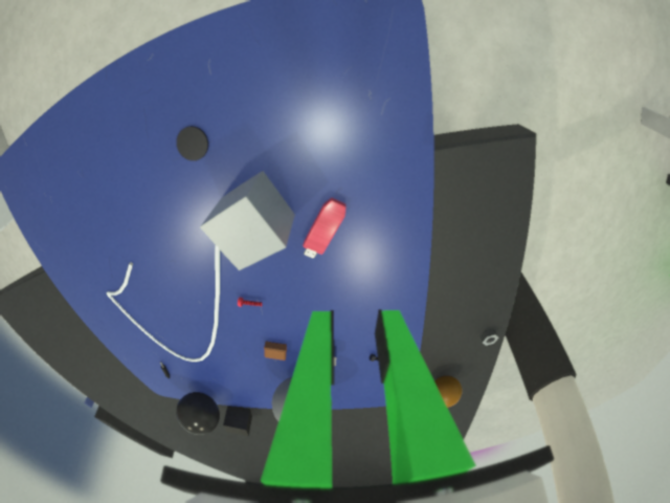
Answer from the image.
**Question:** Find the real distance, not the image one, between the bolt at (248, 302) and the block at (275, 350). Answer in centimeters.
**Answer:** 6.4

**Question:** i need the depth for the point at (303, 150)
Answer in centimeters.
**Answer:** 15.6

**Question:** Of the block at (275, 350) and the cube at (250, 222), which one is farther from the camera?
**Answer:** block

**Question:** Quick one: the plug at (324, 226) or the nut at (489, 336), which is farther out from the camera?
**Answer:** nut

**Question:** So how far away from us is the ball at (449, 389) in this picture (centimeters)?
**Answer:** 28.4

